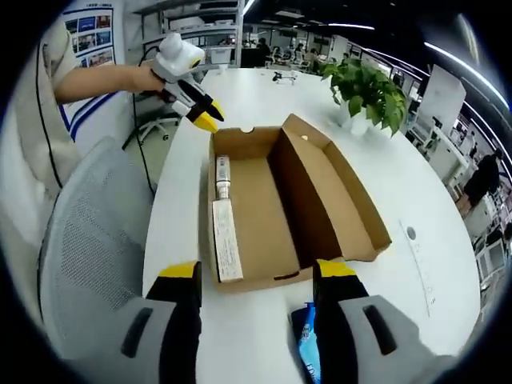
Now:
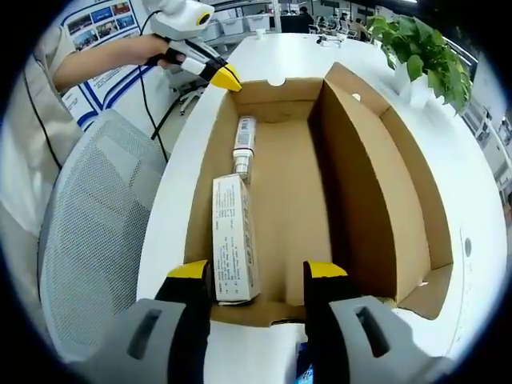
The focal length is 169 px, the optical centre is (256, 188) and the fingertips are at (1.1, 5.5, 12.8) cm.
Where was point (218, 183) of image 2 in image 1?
[215, 205]
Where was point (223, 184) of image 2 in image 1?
[219, 205]
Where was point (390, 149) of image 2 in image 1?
[329, 175]
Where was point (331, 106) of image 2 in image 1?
[286, 149]
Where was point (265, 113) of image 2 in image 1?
[235, 152]
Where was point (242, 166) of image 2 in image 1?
[224, 194]
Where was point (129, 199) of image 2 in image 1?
[119, 225]
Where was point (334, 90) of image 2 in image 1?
[289, 136]
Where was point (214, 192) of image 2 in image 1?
[213, 211]
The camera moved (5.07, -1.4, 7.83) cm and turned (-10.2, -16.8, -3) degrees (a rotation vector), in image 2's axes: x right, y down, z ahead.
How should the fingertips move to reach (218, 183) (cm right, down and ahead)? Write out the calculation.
Same point in image 1: (215, 205)
Lens distortion: small
With the camera's turn undone = (215, 205) rotated by (10.2, 16.8, 3) degrees = (265, 174)
Disparity in x = 265 - 218 = 47 px
Pixels from centre = 265 - 256 = 9 px
Depth = (focal length · move right - pixels from centre · move ahead) / disparity = (169 · 5.07 - 9 · 7.83) / 47 = (856.83 - 70.47) / 47 = 786.36 / 47 = 16.7 cm
Right of the camera = (x - centre x) · depth / focal length = (218 - 256) · 16.7 / 169 = -3.8 cm
Down from the camera = (y - centre y) · depth / focal length = (183 - 188) · 16.7 / 169 = -0.5 cm
Offset = (right, down, depth) - fingertips = (-3.8, -0.5, 16.7) - (1.1, 5.5, 12.8) = (-4.9, -6.0, 3.9) cm
Between the fingers? no
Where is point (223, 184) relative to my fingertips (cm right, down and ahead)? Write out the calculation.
Same point in image 1: (219, 205)
Lens distortion: small
With the camera's turn undone = (219, 205) rotated by (10.2, 16.8, 3) degrees = (269, 174)
Disparity in x = 269 - 223 = 46 px
Pixels from centre = 269 - 256 = 13 px
Depth = (focal length · move right - pixels from centre · move ahead) / disparity = (169 · 5.07 - 13 · 7.83) / 46 = (856.83 - 101.79) / 46 = 755.04 / 46 = 16.4 cm
Right of the camera = (x - centre x) · depth / focal length = (223 - 256) · 16.4 / 169 = -3.2 cm
Down from the camera = (y - centre y) · depth / focal length = (184 - 188) · 16.4 / 169 = -0.4 cm
Offset = (right, down, depth) - fingertips = (-3.2, -0.4, 16.4) - (1.1, 5.5, 12.8) = (-4.3, -5.9, 3.6) cm
Between the fingers? no
